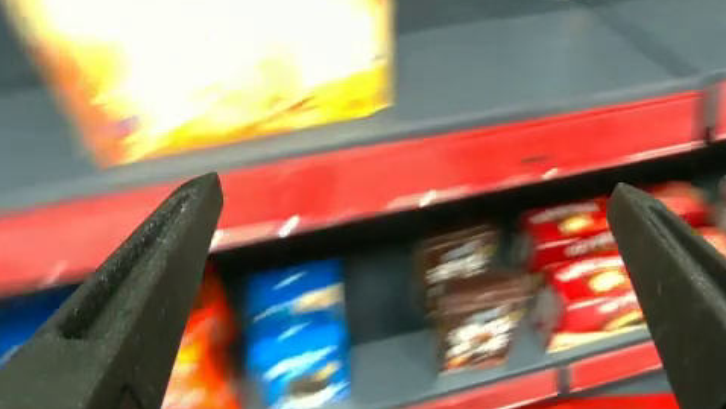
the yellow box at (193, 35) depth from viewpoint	27.3 centimetres
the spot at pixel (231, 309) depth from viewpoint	70.4 centimetres
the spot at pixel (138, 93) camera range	28.9 centimetres
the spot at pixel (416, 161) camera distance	31.9 centimetres
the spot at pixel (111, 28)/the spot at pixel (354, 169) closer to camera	the spot at pixel (111, 28)
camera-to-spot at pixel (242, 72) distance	29.3 centimetres
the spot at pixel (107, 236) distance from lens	30.2 centimetres
